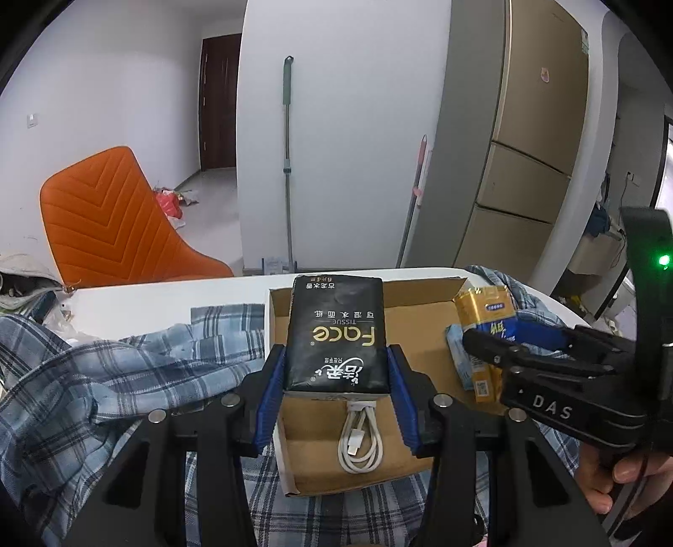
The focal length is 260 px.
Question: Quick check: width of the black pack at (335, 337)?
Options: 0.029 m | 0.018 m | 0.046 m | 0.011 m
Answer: 0.046 m

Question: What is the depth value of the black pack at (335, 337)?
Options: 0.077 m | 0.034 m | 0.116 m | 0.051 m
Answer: 0.116 m

